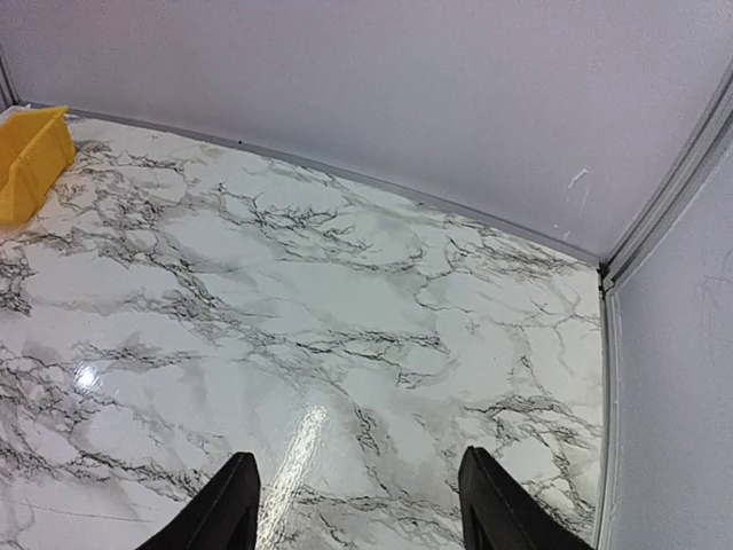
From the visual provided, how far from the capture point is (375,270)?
1.261 ft

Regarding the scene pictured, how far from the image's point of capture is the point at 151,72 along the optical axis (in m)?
0.47

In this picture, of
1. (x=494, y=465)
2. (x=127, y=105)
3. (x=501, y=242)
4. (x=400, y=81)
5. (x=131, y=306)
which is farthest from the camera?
(x=127, y=105)

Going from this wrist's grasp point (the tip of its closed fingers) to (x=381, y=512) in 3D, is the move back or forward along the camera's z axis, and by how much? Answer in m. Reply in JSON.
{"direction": "forward", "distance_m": 0.152}

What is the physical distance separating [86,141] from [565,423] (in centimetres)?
71.4

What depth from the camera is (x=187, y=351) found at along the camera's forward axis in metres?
0.31

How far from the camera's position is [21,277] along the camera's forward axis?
0.33 meters

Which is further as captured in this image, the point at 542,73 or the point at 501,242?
the point at 501,242

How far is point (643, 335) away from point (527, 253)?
170 millimetres

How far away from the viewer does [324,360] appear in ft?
1.05

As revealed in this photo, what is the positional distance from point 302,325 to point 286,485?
0.14m

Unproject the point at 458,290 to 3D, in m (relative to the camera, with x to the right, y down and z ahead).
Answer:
(0.100, 0.018, 0.381)

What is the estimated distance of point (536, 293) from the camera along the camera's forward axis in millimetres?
389

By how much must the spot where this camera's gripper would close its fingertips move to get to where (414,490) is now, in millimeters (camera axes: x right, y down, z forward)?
(40, 108, 164)

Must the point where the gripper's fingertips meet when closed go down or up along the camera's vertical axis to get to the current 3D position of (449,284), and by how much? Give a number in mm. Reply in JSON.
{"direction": "up", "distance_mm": 40}

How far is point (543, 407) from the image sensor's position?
0.31 metres

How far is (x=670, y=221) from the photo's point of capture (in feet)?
1.17

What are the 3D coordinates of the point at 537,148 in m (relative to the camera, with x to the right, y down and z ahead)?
(0.199, -0.136, 0.390)

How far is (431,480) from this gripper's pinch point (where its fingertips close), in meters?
0.21

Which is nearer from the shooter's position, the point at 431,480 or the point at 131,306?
the point at 431,480

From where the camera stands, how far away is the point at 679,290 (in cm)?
31.9

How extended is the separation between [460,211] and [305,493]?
0.35m

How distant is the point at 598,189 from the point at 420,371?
0.980ft

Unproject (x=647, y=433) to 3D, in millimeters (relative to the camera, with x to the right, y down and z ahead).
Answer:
(281, 156, 288)

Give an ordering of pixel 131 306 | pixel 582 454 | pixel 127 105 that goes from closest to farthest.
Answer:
pixel 582 454 < pixel 131 306 < pixel 127 105

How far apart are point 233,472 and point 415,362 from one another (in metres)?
0.26

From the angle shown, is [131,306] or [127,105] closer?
[131,306]
